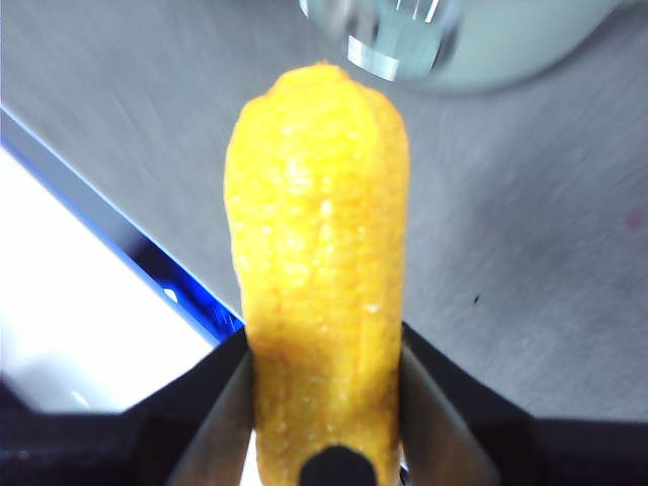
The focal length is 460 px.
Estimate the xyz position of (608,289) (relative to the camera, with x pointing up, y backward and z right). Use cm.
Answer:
(-3.6, -34.4, 20.7)

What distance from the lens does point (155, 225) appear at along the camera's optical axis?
358 millimetres

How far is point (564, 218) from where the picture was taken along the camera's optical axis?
1.140 feet

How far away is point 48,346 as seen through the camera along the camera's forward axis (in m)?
0.358

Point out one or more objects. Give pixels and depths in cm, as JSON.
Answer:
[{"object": "yellow corn", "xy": [319, 254], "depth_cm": 9.2}]

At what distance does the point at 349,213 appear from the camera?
91 mm

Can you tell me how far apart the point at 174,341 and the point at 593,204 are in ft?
1.107

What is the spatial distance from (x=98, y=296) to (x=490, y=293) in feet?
0.993

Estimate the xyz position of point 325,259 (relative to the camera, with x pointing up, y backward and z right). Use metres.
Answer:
(-0.004, -0.092, -0.001)

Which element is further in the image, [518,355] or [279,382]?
[518,355]

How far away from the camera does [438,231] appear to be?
0.351 meters

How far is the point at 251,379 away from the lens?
0.108m

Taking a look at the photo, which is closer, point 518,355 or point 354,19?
point 354,19

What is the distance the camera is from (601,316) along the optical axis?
1.126 ft

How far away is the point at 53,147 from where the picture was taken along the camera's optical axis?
362mm

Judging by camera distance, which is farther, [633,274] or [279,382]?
[633,274]

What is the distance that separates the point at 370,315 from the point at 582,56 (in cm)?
35.1

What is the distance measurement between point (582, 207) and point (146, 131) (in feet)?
1.120
